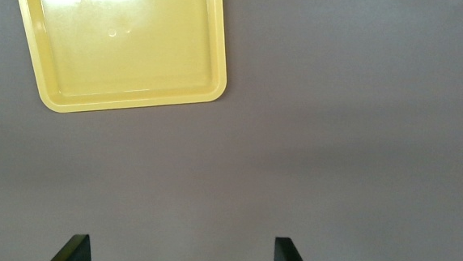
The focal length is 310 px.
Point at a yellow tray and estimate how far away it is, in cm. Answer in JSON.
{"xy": [124, 17], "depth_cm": 54.5}
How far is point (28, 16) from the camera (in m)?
0.517
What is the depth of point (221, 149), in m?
0.616
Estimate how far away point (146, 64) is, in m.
0.568
